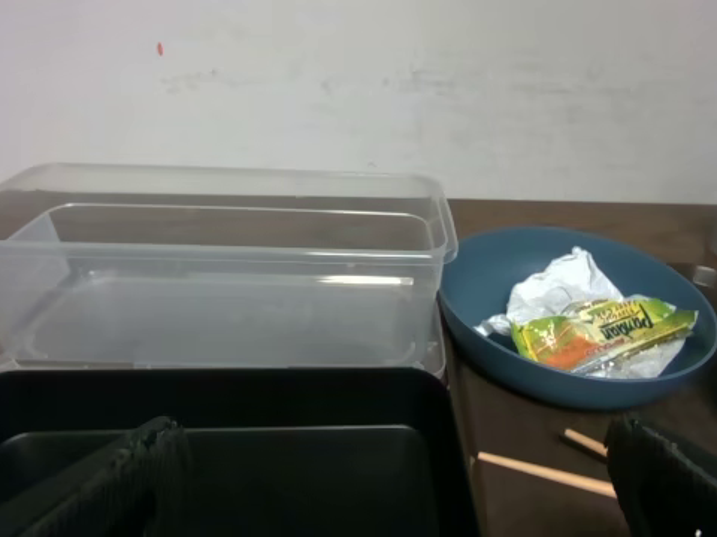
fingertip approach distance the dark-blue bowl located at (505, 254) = 334 mm
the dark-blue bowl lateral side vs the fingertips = right
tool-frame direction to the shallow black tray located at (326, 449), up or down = down
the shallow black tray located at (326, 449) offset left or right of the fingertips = 40 mm to the left
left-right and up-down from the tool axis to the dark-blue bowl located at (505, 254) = 101 mm to the right and 111 mm down
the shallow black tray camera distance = 288 mm
